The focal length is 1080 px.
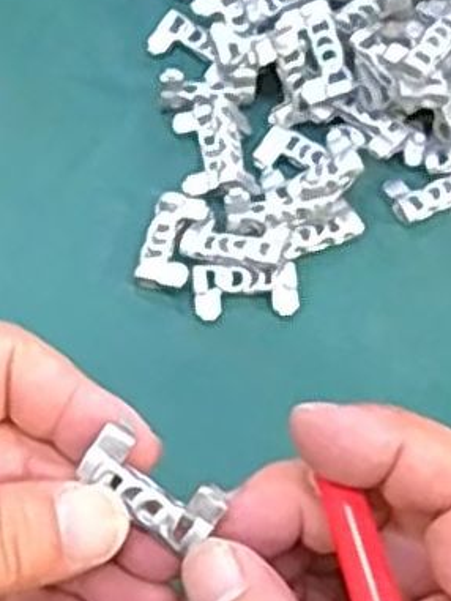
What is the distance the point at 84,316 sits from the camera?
1.014 ft

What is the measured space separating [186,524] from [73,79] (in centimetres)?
17.6

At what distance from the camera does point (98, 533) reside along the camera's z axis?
0.719 ft

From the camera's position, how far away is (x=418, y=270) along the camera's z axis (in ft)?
1.07

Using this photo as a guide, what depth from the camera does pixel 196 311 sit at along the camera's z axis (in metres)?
0.31

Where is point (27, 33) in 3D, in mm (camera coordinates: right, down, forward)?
(-66, -89, 353)

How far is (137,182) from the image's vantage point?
33.2 cm

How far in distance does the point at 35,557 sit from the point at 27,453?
0.03 m

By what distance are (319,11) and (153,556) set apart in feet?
0.60

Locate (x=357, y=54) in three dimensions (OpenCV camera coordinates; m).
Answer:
(0.040, -0.075, 0.332)

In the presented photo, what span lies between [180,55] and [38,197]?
0.224ft

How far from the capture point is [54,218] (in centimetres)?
32.4

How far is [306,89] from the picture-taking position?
0.33 meters

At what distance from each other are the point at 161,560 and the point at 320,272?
0.396 ft

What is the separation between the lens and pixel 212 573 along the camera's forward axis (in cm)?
21.6

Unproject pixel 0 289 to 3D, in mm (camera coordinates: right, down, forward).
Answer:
(-65, -3, 311)

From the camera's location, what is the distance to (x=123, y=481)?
0.731 ft
